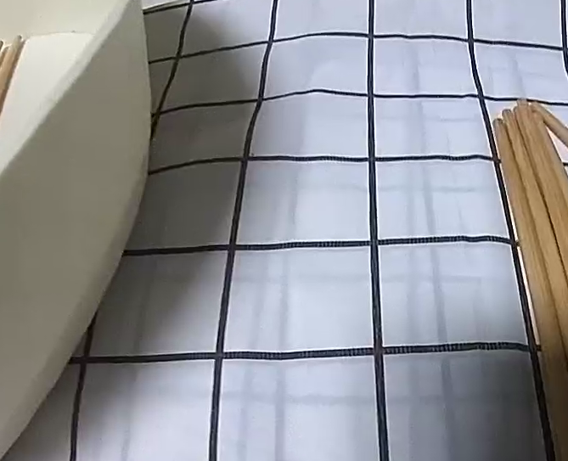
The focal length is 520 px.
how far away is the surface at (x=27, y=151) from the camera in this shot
about 10 cm
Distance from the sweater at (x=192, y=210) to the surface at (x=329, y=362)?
not in this picture
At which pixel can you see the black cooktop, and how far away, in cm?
black cooktop not found
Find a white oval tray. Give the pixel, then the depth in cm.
(x=4, y=329), 11 cm
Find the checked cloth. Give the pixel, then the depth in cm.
(x=344, y=285), 16 cm
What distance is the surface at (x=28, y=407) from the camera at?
about 13 cm
